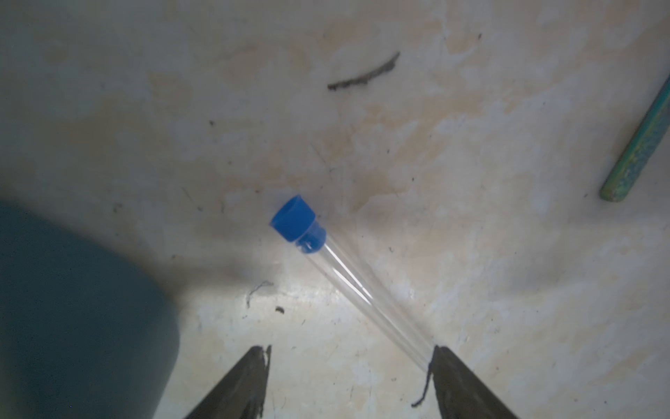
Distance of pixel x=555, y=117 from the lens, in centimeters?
11.0
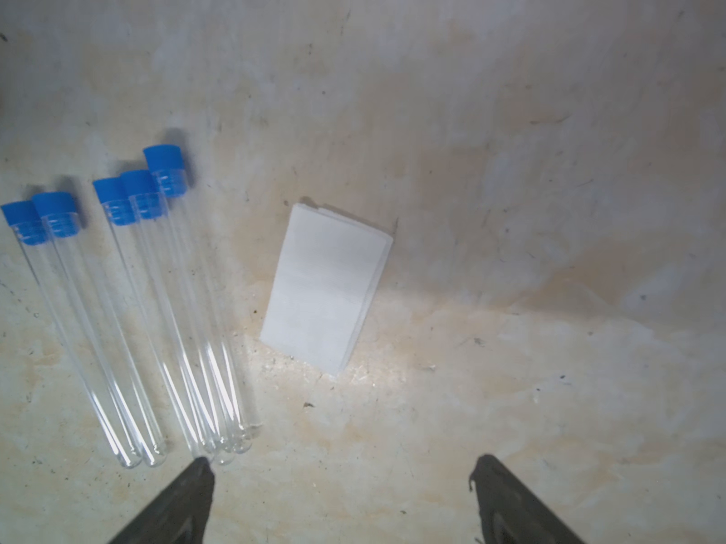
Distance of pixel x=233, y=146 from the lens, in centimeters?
14.7
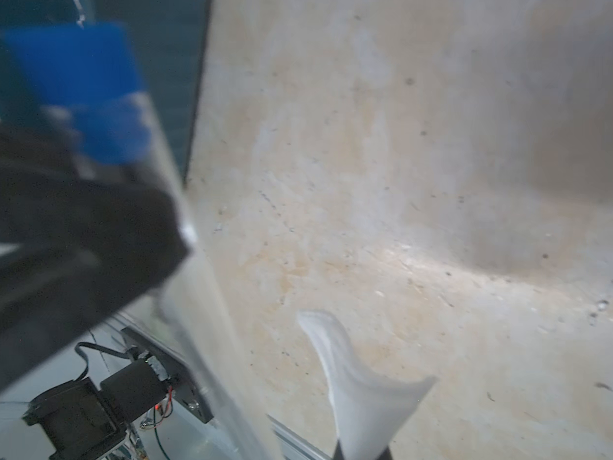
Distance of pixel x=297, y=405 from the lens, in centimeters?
29.5
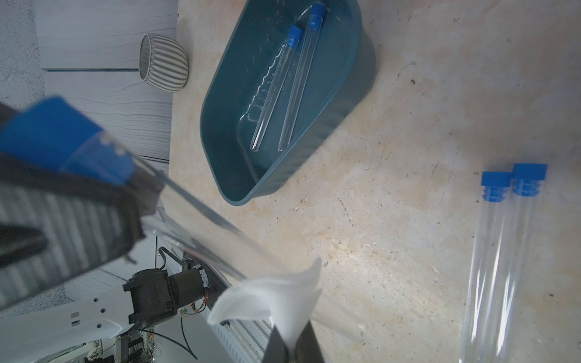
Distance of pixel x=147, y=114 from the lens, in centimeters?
54.9
